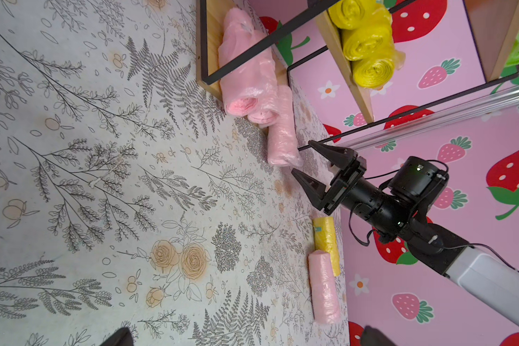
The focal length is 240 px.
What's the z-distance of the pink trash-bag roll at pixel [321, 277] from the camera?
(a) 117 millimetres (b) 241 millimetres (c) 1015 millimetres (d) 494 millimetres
(d)
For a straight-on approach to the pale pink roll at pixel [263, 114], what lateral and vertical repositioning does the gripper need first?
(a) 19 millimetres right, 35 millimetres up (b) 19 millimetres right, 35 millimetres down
(a)
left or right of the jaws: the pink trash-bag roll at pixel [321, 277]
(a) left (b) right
(b)
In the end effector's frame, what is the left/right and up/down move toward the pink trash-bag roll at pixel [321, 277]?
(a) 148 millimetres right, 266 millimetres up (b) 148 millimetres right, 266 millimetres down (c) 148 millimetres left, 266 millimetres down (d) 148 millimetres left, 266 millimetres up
(b)
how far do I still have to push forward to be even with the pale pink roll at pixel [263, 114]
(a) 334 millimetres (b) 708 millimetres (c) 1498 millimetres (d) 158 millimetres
(a)
